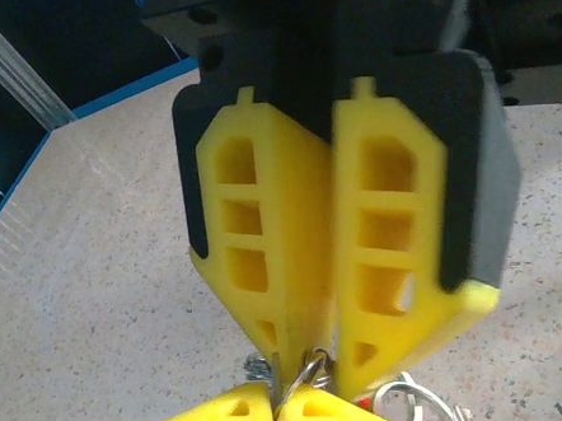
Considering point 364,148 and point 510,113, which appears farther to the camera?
point 510,113

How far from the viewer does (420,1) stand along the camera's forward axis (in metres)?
0.080

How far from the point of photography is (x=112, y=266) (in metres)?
0.442

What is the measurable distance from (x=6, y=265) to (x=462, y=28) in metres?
0.577

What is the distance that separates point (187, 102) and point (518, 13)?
0.227 feet

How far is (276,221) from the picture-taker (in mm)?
101

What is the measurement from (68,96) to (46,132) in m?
0.071

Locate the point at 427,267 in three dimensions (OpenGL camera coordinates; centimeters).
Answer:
(2.5, -1.0, -8.6)

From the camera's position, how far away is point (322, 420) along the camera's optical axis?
73mm

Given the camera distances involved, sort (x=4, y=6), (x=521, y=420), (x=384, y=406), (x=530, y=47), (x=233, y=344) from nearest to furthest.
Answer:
(x=530, y=47)
(x=521, y=420)
(x=384, y=406)
(x=233, y=344)
(x=4, y=6)

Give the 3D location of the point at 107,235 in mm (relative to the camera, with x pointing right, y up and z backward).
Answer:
(-171, -25, -483)

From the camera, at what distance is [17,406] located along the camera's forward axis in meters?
0.375

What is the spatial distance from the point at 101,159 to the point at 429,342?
0.583 m

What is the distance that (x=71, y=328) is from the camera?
0.410 m

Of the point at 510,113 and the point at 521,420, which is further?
the point at 510,113

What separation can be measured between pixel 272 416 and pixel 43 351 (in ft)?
1.298

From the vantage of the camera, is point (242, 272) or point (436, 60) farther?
point (242, 272)

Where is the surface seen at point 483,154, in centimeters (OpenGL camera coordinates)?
(3.2, 0.9, -7.8)

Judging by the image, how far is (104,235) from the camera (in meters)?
0.485

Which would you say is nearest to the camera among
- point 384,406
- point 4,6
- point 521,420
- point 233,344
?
point 521,420

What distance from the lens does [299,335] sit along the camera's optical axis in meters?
0.108

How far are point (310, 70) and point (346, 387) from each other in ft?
0.224

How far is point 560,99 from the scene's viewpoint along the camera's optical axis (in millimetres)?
122
